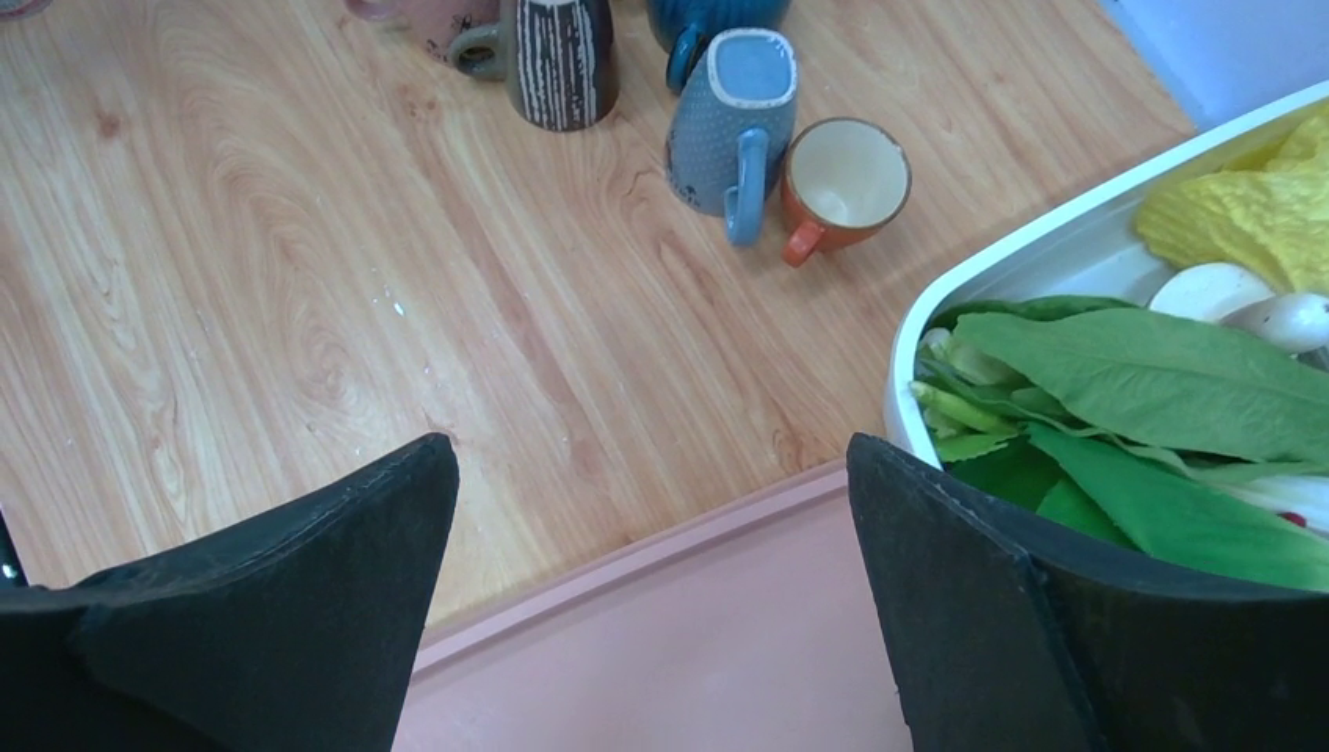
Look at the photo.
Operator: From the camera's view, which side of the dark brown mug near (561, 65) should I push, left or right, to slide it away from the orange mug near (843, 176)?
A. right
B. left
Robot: A
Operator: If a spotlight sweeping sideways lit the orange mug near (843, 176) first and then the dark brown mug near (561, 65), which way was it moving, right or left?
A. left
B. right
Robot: A
